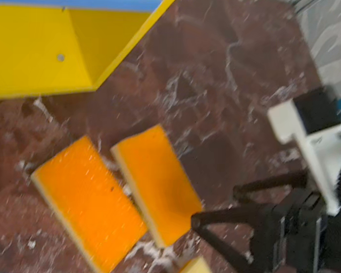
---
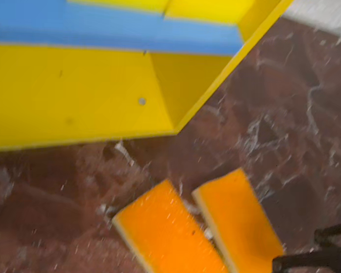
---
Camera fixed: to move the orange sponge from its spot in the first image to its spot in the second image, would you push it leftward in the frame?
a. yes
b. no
b
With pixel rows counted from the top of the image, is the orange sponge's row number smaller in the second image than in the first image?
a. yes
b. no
b
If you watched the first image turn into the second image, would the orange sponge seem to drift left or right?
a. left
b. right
b
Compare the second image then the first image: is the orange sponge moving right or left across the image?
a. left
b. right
a
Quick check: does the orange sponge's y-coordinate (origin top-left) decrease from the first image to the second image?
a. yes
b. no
b
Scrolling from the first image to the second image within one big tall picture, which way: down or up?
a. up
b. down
a
